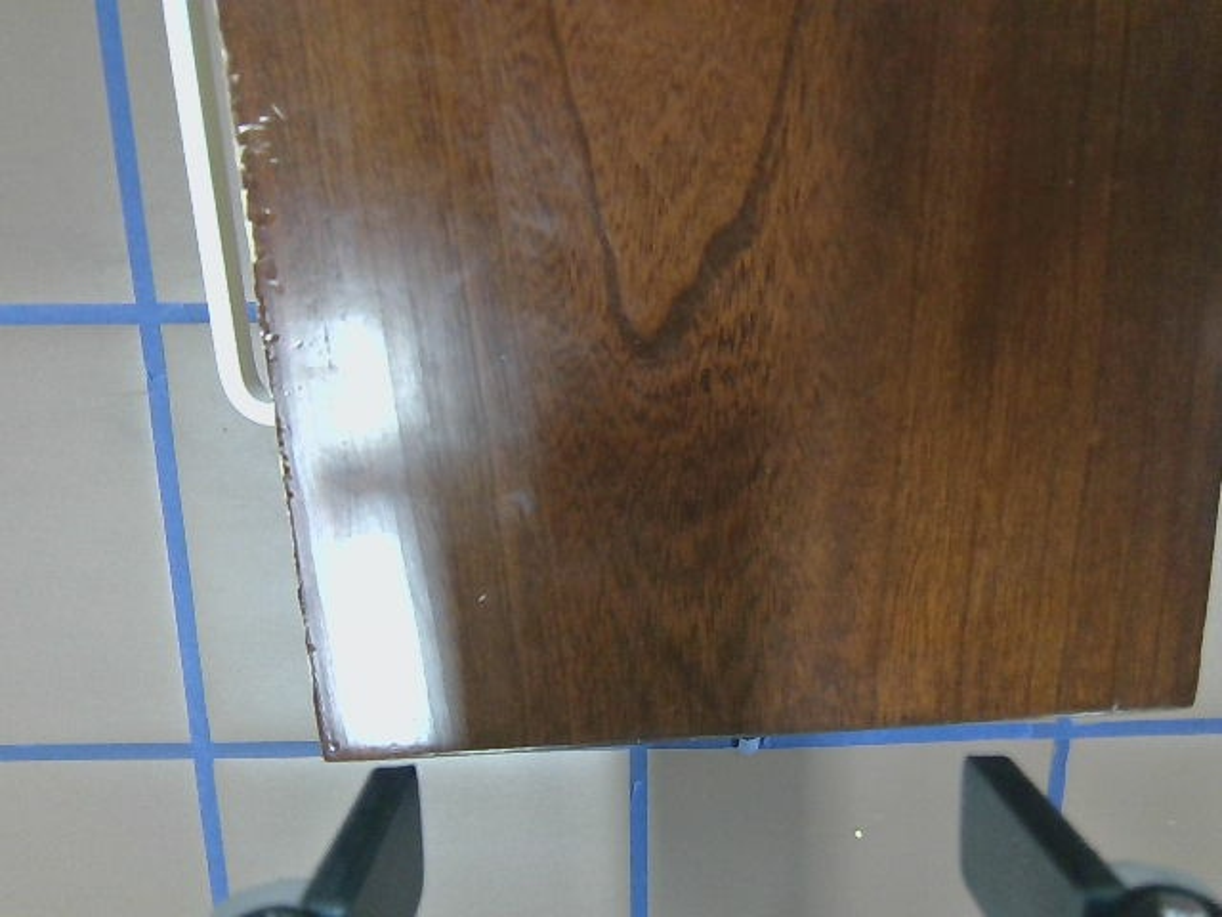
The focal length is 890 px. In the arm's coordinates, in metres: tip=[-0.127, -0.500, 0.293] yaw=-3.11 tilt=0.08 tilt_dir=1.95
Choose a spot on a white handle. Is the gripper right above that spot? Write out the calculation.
White handle: pixel (205, 144)
Where the gripper would land: (651, 598)
Gap right in the picture: about -0.138 m
Gap up in the picture: about 0.136 m
Picture right, in the arm's axes = (cos(yaw), sin(yaw)) = (cos(-3.11), sin(-3.11)) = (-1.000, -0.032)
Picture up, in the arm's axes = (-sin(yaw), cos(yaw)) = (0.032, -1.000)
Move = gap right * picture right + gap up * picture up = -0.138 * (-1.000, -0.032) + 0.136 * (0.032, -1.000) = (0.142, -0.132) m
Target = tip + move = (-0.127, -0.500) + (0.142, -0.132) = (0.015, -0.632) m
Length of the move = sqrt(0.142^2 + (-0.132)^2) = 0.194 m
Lined up (within 0.02 m)? 0.194 >= 0.02, so no
